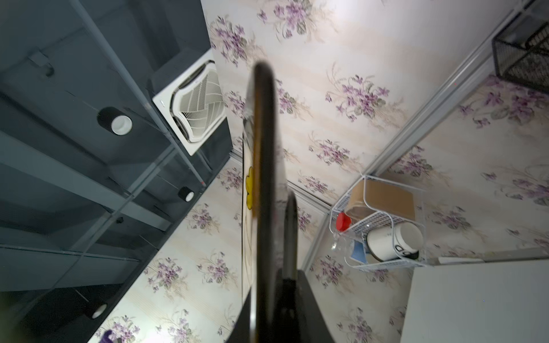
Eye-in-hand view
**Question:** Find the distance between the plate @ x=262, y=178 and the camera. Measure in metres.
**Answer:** Roughly 0.060 metres

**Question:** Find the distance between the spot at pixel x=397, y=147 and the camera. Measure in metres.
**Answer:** Roughly 0.423 metres

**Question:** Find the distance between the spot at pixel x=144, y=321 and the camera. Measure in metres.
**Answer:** Roughly 0.686 metres

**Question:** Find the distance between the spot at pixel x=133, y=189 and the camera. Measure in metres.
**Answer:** Roughly 2.338 metres

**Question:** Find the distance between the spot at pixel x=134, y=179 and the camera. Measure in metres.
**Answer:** Roughly 2.384 metres

